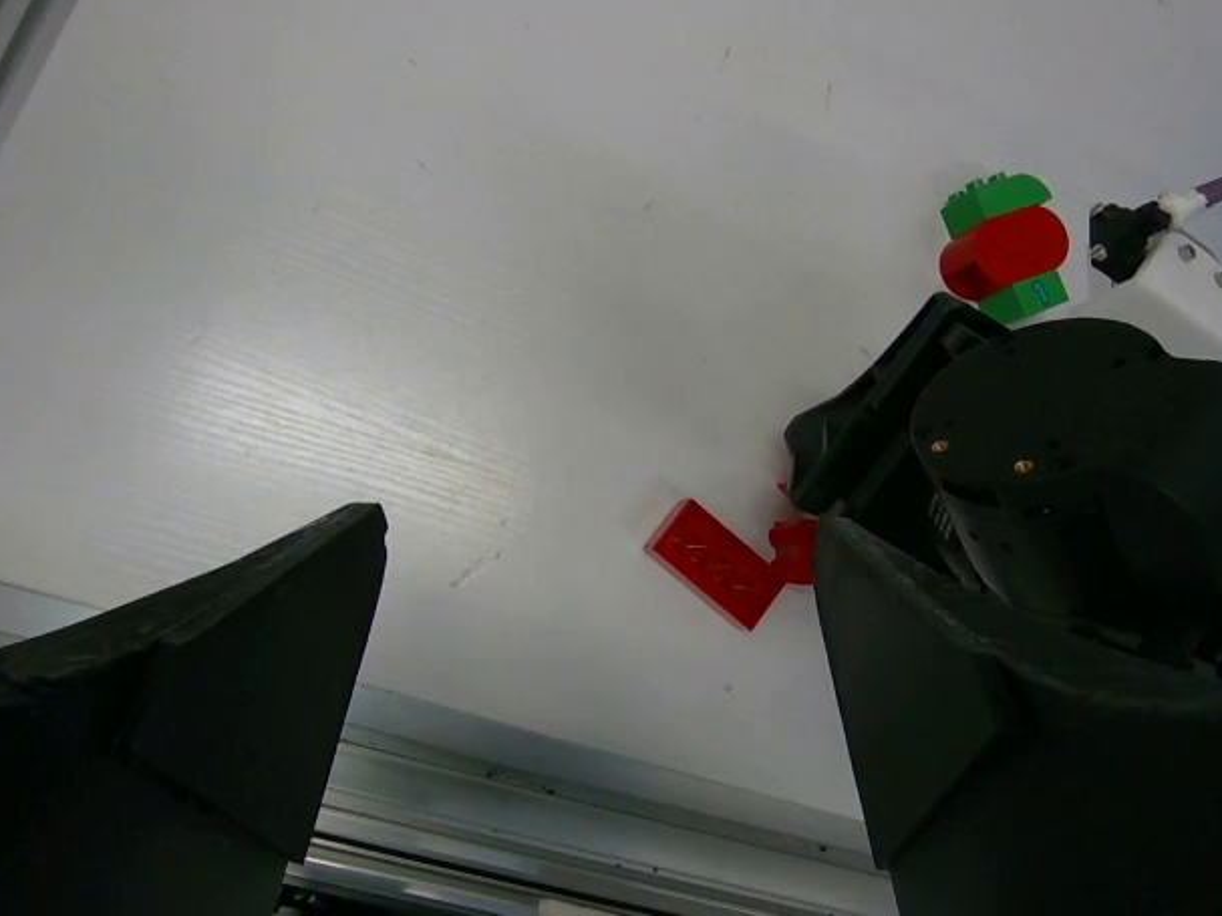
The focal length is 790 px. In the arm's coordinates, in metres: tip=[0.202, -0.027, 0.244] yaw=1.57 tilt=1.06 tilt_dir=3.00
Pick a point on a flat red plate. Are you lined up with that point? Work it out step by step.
Flat red plate: at (717, 560)
Where the gripper would land if lowered vertically: (496, 551)
Gap right in the picture ~ 0.105 m
Gap up in the picture ~ -0.004 m
Picture right, in the arm's axes = (cos(yaw), sin(yaw)) = (cos(1.57), sin(1.57)) = (0.001, 1.000)
Picture up, in the arm's axes = (-sin(yaw), cos(yaw)) = (-1.000, 0.001)
Move = gap right * picture right + gap up * picture up = 0.105 * (0.001, 1.000) + (-0.004) * (-1.000, 0.001) = (0.004, 0.105) m
Goal = tip + move = (0.202, -0.027) + (0.004, 0.105) = (0.206, 0.078) m
Length of the move = sqrt(0.004**2 + 0.105**2) = 0.105 m
Lined up (within 0.02 m)? 0.105 >= 0.02, so no
